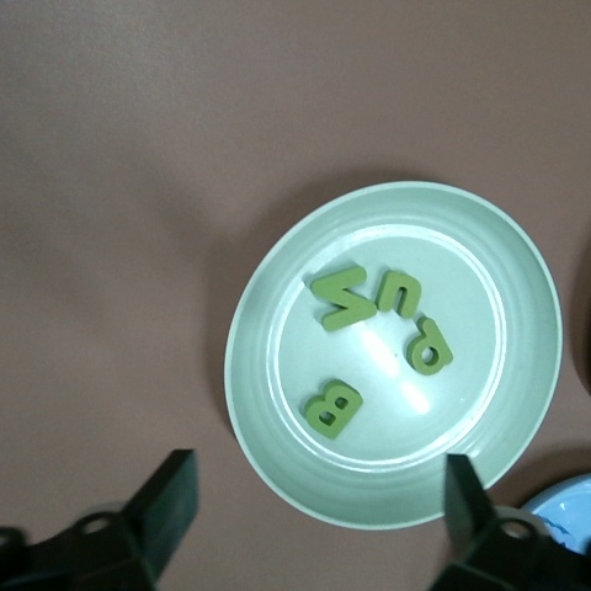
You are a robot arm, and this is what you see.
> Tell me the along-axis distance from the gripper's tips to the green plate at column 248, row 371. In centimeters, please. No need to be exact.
Still 9 cm.
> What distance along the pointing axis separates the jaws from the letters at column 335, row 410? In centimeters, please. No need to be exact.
Around 11 cm to go.
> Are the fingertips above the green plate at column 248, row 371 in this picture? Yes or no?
No.
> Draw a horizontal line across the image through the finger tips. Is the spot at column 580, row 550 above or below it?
The spot at column 580, row 550 appears below the finger tips in the image.
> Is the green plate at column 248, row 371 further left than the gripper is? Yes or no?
yes
